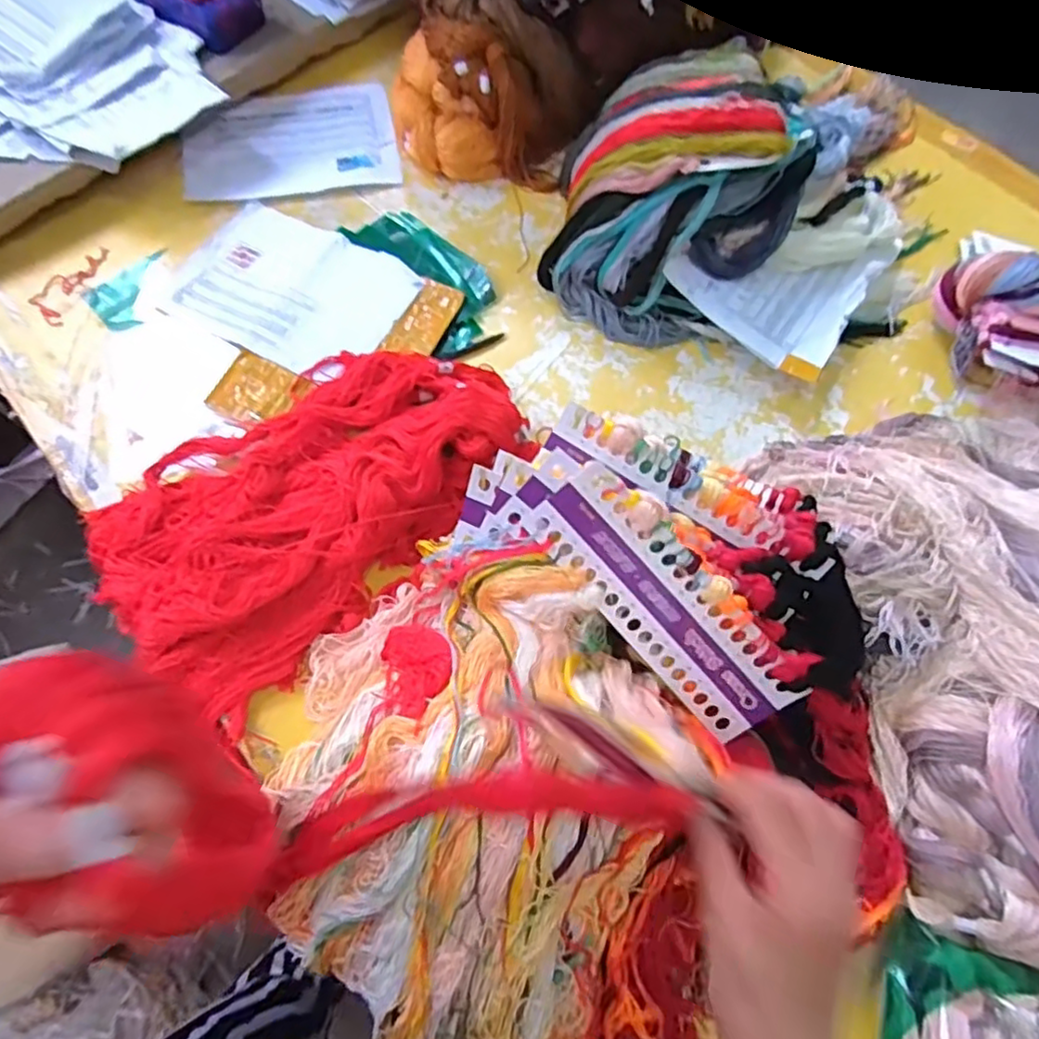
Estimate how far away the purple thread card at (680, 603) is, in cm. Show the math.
Edges: (566, 480), (761, 721)
Actual span ~ 24.0 cm
Span in the image = sqrt((761 - 566)**2 + (721 - 480)**2) = 310 px
Focal length ~ 650 px
Depth = focal length * actual span / span in the image = 650 * 24.0 / 310 = 50.3 cm
